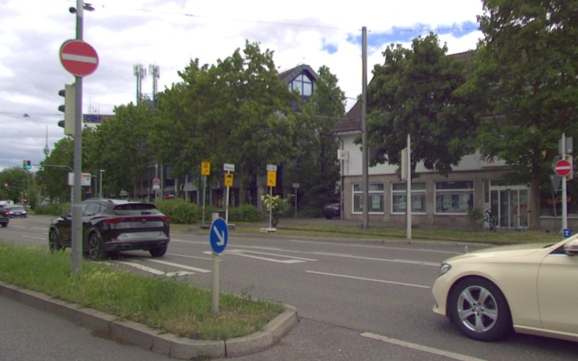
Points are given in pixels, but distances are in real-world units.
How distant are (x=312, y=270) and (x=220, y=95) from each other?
35.9 metres

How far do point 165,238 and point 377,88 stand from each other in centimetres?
1731

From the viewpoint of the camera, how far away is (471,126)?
2549cm

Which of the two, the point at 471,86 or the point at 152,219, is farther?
the point at 471,86

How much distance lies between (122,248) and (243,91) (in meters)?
33.5

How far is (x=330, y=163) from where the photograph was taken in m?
47.2

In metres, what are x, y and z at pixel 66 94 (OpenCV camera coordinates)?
(-3.75, -1.41, 9.40)

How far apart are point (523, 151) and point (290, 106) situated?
80.7 feet

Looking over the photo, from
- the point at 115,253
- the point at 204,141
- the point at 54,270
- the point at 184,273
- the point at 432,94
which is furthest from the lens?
the point at 204,141

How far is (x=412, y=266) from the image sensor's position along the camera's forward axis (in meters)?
11.9

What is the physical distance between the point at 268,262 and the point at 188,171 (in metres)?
39.0

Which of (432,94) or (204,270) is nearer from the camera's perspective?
(204,270)

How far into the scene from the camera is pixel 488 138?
21.0 meters

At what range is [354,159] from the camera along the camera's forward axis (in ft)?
122

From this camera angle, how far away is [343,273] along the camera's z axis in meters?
10.6

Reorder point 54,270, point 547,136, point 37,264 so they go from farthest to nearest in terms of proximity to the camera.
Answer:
point 547,136
point 37,264
point 54,270

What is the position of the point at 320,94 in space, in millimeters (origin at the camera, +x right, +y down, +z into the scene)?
(2855, -7433, 46792)

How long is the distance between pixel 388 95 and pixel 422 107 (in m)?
1.78

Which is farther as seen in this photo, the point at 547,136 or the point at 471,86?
the point at 471,86

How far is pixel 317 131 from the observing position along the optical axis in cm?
4528

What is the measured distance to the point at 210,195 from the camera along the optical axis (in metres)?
58.3

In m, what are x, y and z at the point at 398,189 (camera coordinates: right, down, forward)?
(7.45, 0.61, 35.18)

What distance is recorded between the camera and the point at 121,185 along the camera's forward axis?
244ft
